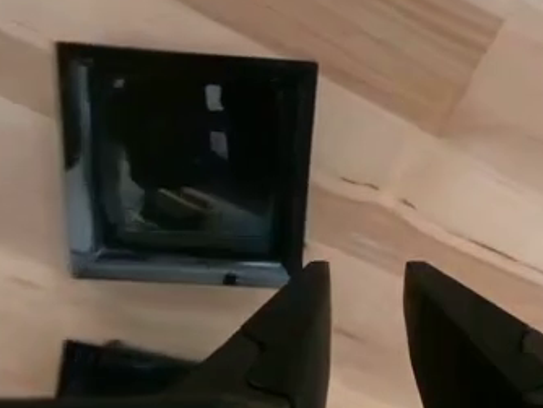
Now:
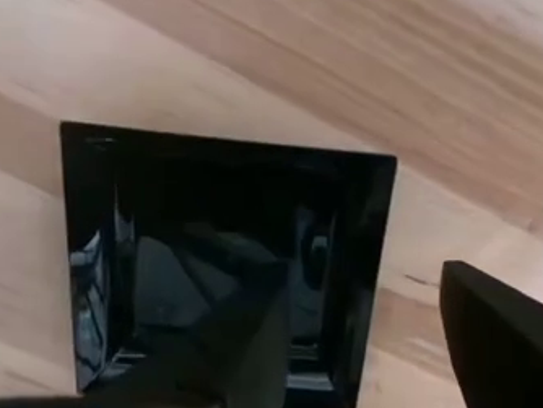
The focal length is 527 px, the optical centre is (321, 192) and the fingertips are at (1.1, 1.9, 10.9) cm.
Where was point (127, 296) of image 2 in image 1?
[111, 197]
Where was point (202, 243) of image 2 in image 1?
[169, 151]
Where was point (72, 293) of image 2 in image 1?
[65, 201]
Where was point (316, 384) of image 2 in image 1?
[272, 271]
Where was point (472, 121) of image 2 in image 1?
[381, 43]
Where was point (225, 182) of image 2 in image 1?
[185, 94]
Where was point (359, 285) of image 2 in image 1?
[293, 182]
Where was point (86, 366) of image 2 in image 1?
[80, 260]
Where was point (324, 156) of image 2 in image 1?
[262, 70]
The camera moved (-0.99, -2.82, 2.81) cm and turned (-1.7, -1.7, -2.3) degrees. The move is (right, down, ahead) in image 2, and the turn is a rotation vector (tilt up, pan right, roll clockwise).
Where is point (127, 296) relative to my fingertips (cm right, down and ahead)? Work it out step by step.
Match in image 1: (111, 197)
Lens distortion: small
Corrected for the turn = (111, 197) rotated by (1.7, 1.7, 2.3) degrees = (129, 173)
Shift in y = 173 - 296 = -123 px
Pixels from centre = 173 - 192 = -19 px
Depth = (focal length * move down - pixels from centre * move ahead) / shift = (527 * (-2.82) - (-19) * 2.81) / (-123) = (-1486.14 - (-53.39)) / (-123) = -1432.75 / (-123) = 11.6 cm
Right of the camera = (x - centre x) * depth / focal length = (127 - 321) * 11.6 / 527 = -4.3 cm
Down from the camera = (y - centre y) * depth / focal length = (296 - 192) * 11.6 / 527 = 2.3 cm
Offset = (right, down, depth) - fingertips = (-4.3, 2.3, 11.6) - (1.1, 1.9, 10.9) = (-5.4, 0.4, 0.7) cm
Would the fingertips close on that exact spot? no
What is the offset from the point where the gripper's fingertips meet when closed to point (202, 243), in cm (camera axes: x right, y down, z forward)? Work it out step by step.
Match in image 1: (169, 151)
Lens distortion: small
Corrected for the turn = (169, 151) rotated by (1.7, 1.7, 2.3) degrees = (187, 130)
Shift in y = 130 - 243 = -113 px
Pixels from centre = 130 - 192 = -62 px
Depth = (focal length * move down - pixels from centre * move ahead) / shift = (527 * (-2.82) - (-62) * 2.81) / (-113) = (-1486.14 - (-174.22)) / (-113) = -1311.92 / (-113) = 11.6 cm
Right of the camera = (x - centre x) * depth / focal length = (202 - 321) * 11.6 / 527 = -2.6 cm
Down from the camera = (y - centre y) * depth / focal length = (243 - 192) * 11.6 / 527 = 1.1 cm
Offset = (right, down, depth) - fingertips = (-2.6, 1.1, 11.6) - (1.1, 1.9, 10.9) = (-3.7, -0.8, 0.7) cm
Would the fingertips close on that exact spot? maybe
